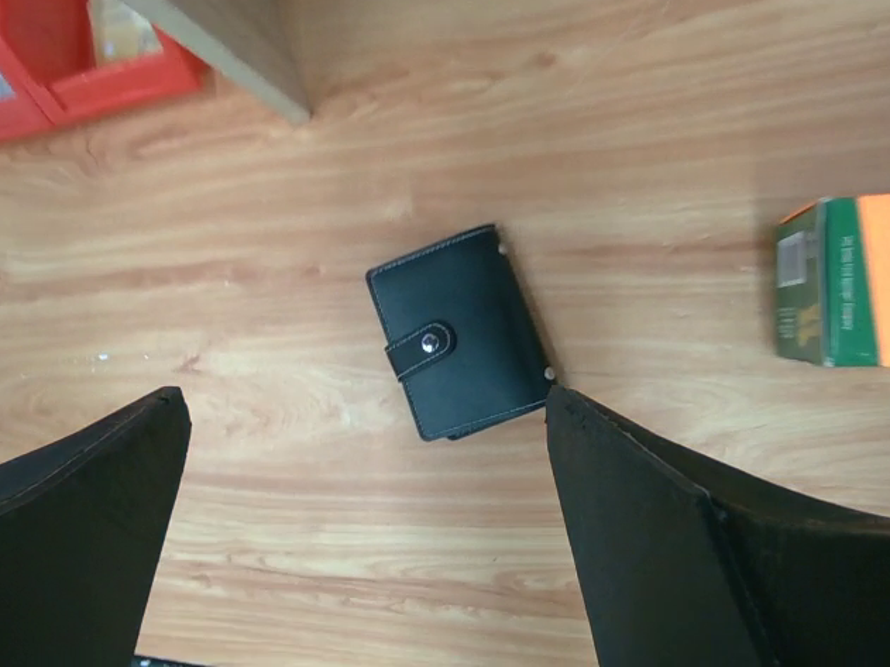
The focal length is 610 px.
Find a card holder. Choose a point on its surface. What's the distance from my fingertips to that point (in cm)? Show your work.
Where the fingertips would meet: pixel (341, 398), depth ≈ 14.9 cm
Card holder: pixel (470, 364), depth ≈ 33.1 cm
Forward = object depth - fingertip depth = 33.1 - 14.9 = 18.2 cm
Right of the fingertips ≈ 6.3 cm
Down from the fingertips ≈ 0.3 cm
Straight-line distance = √(forward² + right² + down²) = √(18.2² + 6.3² + 0.3²) = 19.3 cm
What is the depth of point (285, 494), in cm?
38.8
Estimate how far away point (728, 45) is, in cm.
30.8
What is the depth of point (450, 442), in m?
0.35
